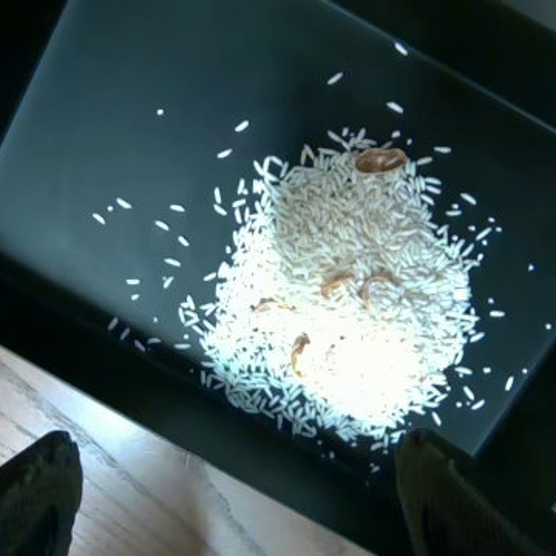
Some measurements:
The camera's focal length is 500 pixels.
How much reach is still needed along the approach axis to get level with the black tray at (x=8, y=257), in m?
0.134
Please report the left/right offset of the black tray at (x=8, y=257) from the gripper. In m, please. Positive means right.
-0.100
